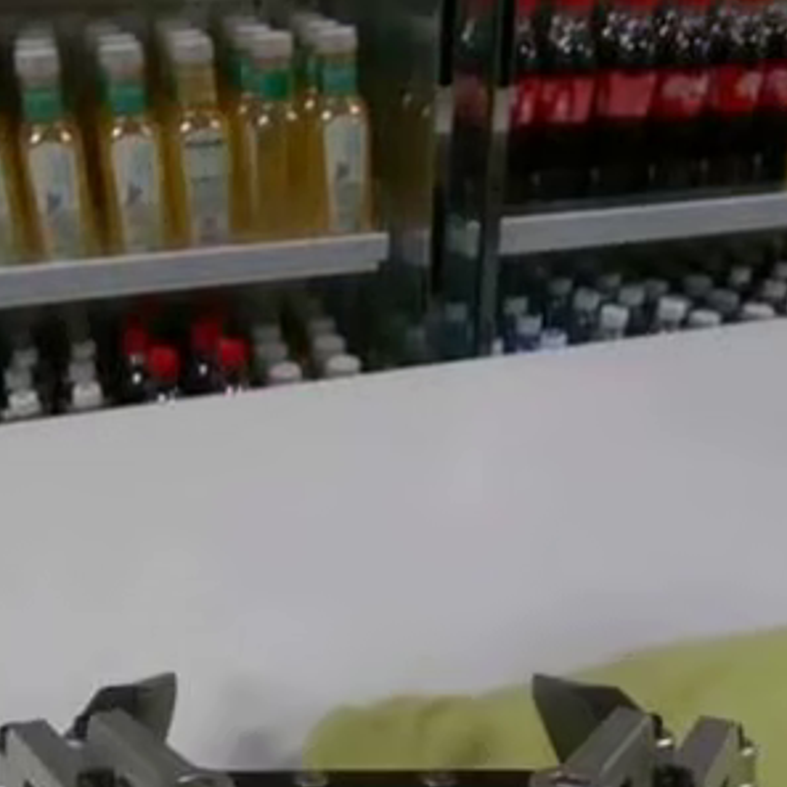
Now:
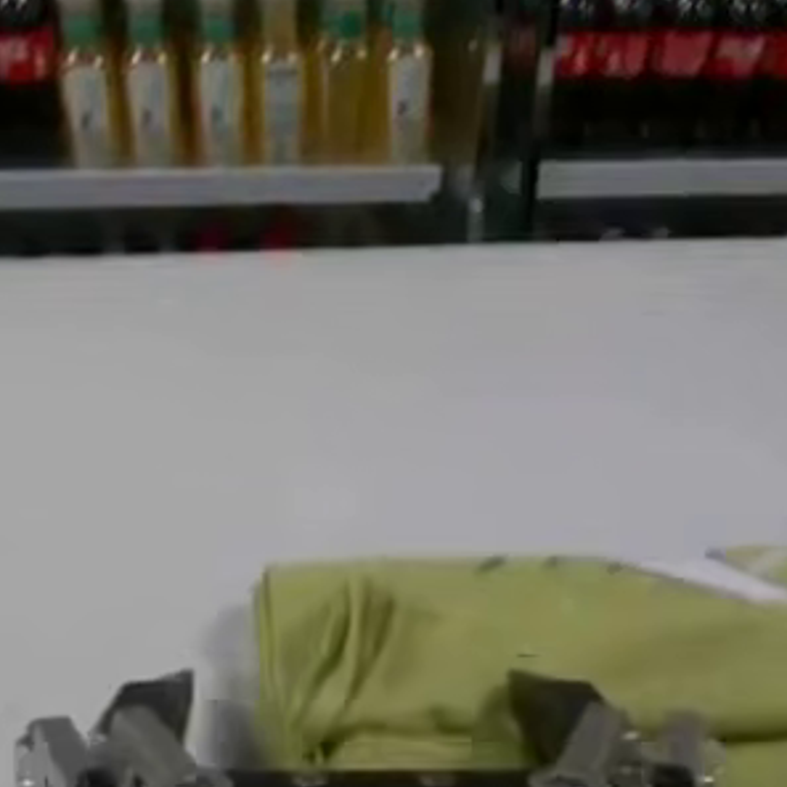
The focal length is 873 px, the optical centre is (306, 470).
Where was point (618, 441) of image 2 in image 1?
out of view
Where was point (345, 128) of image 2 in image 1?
[278, 199]
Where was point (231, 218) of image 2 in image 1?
[155, 302]
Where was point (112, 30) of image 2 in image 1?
[4, 107]
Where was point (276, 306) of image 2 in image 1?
[290, 476]
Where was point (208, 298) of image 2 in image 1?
[195, 472]
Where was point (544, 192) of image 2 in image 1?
[503, 249]
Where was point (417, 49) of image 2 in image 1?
[352, 107]
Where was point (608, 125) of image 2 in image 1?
[557, 174]
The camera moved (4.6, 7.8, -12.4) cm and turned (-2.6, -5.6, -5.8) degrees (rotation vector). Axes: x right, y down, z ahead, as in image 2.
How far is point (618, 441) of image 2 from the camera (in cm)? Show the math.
In image 1: out of view, so can't triangulate
Depth by eye ≈ 37.8 cm
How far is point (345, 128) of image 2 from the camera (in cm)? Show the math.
In image 1: (278, 199)
Lens distortion: small
With the camera's turn undone = (278, 199) rotated by (2.6, 5.6, 5.8) degrees = (394, 157)
Parallax in x = 394 − 345 = 49 px
Pixels from centre = 394 − 306 = 88 px
Depth = (focal length × move right − pixels from centre × move ahead) ÷ parallax = (873 × 4.6 − 88 × (-12.4)) ÷ 49 = (4015.8 − (-1091.2)) ÷ 49 = 5107 ÷ 49 = 104.2 cm
